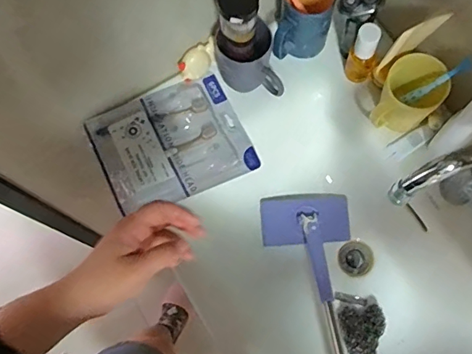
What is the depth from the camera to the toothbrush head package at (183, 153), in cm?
71.2
